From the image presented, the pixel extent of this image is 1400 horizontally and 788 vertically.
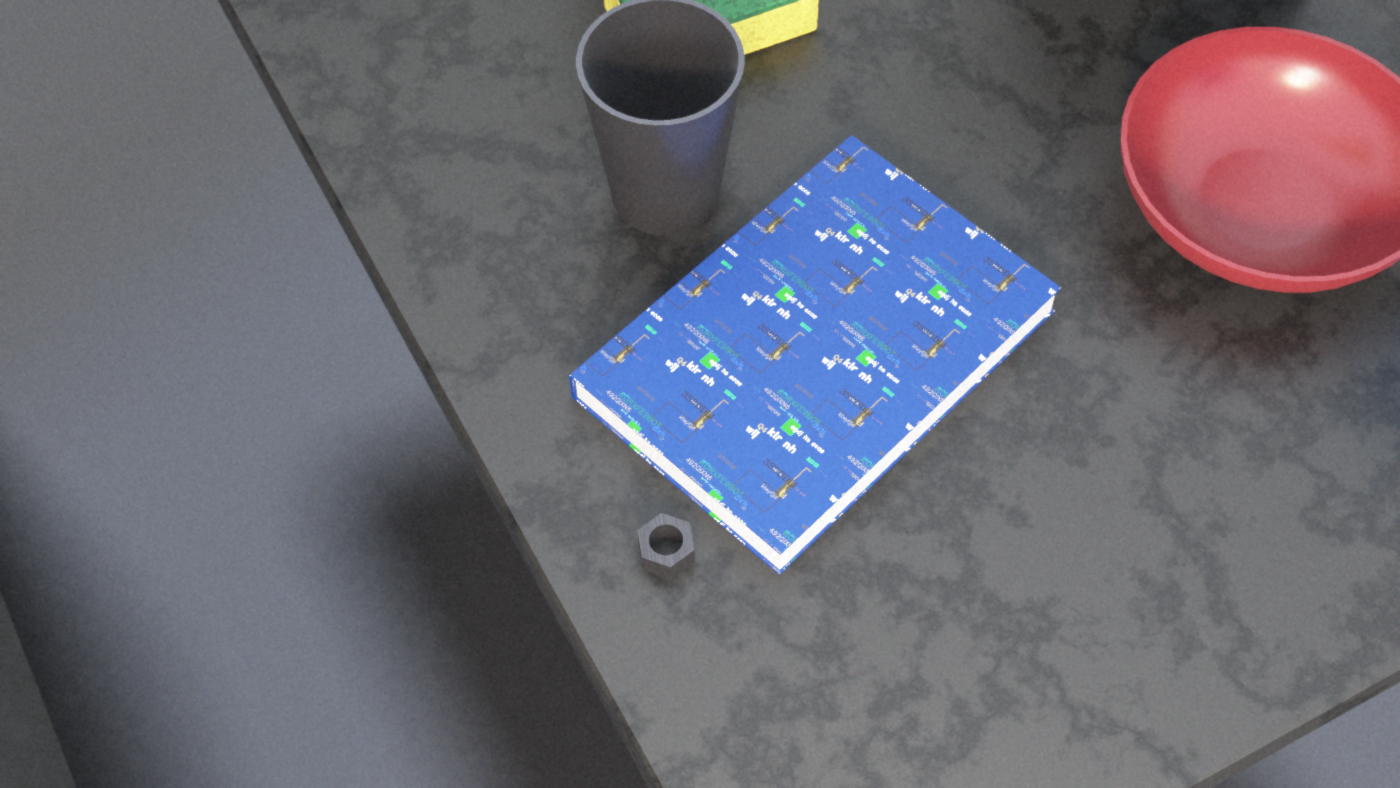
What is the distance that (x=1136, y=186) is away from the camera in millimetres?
996

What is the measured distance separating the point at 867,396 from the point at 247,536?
100.0 cm

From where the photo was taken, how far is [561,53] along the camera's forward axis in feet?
3.632

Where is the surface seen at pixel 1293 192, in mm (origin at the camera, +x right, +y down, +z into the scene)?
(321, -109, 1046)

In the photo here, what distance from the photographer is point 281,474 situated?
1847 mm

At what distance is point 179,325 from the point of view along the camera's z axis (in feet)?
6.351

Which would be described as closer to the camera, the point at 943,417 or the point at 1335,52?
the point at 943,417

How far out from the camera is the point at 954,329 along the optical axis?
0.981m

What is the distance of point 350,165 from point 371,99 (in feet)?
0.155

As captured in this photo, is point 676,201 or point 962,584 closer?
point 962,584

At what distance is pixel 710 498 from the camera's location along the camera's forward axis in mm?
942

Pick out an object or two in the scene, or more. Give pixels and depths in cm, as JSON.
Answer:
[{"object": "nut", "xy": [663, 530], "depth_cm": 94.0}, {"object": "bowl", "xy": [1269, 157], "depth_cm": 105.9}]

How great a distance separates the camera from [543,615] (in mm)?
1768

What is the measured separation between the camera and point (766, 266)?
3.289ft

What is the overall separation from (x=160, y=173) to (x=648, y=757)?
1330 mm

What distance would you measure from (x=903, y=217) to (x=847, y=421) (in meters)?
0.129

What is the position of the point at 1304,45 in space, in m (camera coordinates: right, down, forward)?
(0.328, -0.189, 1.051)

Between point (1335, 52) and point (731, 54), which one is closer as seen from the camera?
point (731, 54)
